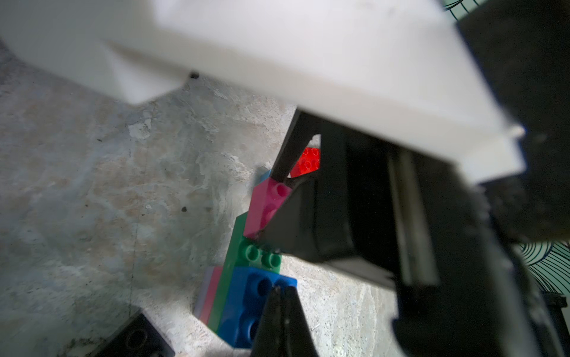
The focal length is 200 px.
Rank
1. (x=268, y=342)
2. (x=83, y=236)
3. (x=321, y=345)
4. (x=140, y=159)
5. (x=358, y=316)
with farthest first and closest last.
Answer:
(x=358, y=316) > (x=321, y=345) > (x=140, y=159) > (x=83, y=236) > (x=268, y=342)

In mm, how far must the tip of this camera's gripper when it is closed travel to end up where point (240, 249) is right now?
33

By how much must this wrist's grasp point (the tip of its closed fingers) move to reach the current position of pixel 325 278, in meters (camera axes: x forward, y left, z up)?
(0.122, -0.048, -0.048)

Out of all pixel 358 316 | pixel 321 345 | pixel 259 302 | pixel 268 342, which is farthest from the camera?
pixel 358 316

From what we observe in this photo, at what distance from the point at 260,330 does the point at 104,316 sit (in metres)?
0.117

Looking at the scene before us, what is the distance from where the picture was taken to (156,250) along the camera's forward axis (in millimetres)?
145

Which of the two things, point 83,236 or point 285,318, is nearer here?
point 285,318

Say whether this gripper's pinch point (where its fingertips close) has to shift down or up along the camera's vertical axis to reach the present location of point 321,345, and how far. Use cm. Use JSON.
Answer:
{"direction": "down", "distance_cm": 9.6}

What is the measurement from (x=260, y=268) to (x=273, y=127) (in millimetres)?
168

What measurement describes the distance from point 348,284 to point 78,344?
0.230 metres

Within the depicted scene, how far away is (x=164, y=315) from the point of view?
13.6 cm

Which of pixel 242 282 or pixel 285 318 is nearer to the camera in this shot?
pixel 285 318

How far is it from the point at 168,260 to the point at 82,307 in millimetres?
48

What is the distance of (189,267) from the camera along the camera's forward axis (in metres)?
0.153

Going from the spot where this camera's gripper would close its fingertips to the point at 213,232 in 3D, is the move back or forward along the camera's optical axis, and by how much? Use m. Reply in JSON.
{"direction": "forward", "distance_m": 0.074}

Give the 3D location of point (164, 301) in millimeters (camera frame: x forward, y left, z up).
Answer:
(138, 81, -77)

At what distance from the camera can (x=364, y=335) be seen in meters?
0.226

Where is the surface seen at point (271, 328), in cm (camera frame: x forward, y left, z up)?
(6.9, 0.3, -4.7)

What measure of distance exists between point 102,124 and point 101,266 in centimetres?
9.6

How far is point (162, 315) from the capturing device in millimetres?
136

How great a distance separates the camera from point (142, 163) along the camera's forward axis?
157mm

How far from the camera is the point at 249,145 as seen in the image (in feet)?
0.704

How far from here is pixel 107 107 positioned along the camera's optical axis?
0.507 ft

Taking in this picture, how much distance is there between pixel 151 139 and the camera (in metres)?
0.165

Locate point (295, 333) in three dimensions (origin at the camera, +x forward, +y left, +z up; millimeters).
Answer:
(66, -5, -47)

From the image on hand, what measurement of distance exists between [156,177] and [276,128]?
0.454ft
